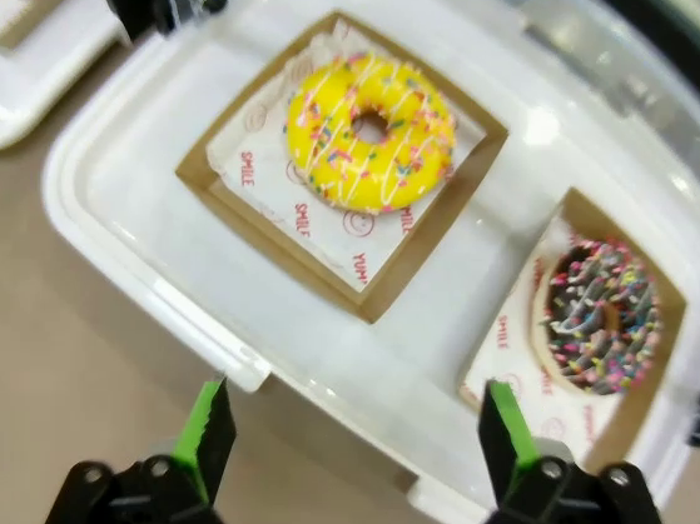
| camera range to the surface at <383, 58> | 249 millimeters |
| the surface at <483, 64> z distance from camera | 291 millimeters |
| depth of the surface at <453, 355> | 255 millimeters |
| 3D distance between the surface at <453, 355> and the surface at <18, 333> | 266 millimeters |
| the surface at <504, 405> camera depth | 115 millimeters |
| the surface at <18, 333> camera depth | 225 millimeters |
